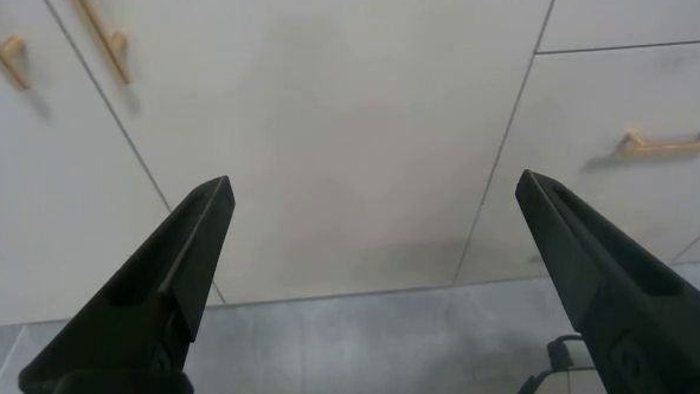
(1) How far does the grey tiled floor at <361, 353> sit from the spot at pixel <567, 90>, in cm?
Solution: 56.6 centimeters
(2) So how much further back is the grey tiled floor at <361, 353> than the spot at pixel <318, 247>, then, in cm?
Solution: 17.1 centimeters
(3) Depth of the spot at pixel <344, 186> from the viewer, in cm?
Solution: 44.9 centimeters
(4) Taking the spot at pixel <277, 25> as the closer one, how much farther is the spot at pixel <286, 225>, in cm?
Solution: 20.6 centimeters
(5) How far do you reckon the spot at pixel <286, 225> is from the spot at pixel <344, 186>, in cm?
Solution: 10.4 centimeters
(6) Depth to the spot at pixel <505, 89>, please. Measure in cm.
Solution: 36.2 centimeters
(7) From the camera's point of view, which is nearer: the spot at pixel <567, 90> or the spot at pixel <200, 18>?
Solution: The spot at pixel <200, 18>
